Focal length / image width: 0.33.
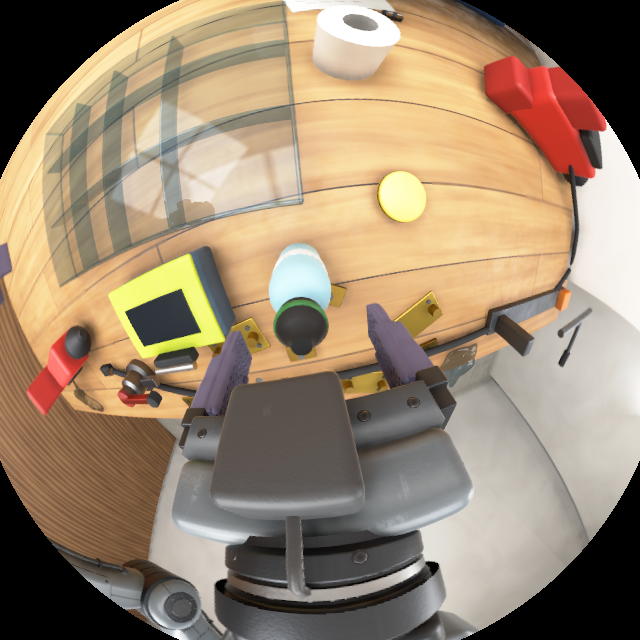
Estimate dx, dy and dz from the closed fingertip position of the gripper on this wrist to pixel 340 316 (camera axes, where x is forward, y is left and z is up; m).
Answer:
(0.161, -0.042, 0.015)

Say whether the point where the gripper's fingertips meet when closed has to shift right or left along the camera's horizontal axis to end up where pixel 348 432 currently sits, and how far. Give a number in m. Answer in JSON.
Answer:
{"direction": "right", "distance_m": 0.017}

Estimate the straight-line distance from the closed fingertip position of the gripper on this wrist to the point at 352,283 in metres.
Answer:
0.16

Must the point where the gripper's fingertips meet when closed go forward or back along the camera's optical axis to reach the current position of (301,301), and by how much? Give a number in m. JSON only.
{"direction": "back", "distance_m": 0.034}

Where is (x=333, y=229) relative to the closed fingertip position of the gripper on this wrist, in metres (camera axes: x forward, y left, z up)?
(0.097, -0.028, 0.126)

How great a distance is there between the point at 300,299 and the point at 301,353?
0.04 meters

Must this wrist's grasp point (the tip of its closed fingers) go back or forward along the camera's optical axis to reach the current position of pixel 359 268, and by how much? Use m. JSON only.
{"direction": "forward", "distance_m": 0.126}

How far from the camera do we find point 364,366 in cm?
35.9

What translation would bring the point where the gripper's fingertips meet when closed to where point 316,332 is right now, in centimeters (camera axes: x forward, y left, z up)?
(-3.5, -0.9, 0.3)

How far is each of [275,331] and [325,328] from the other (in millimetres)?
31

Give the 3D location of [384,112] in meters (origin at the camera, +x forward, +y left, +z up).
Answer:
(0.172, -0.085, 0.275)

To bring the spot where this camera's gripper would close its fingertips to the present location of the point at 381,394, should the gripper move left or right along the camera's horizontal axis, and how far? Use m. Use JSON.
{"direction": "right", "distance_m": 0.033}

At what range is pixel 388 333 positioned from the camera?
116 millimetres

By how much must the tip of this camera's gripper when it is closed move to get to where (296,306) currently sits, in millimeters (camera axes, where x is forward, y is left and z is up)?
(-36, 3, 18)

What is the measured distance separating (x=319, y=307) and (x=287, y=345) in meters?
0.03

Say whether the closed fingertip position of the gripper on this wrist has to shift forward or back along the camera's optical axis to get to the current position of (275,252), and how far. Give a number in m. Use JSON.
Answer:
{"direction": "forward", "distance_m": 0.104}

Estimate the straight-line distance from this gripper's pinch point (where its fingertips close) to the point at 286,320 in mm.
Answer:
39

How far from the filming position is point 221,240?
0.24 metres

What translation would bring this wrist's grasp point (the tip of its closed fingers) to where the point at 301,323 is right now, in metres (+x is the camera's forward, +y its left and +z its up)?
(-0.040, -0.001, 0.008)

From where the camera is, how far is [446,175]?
21.8 cm
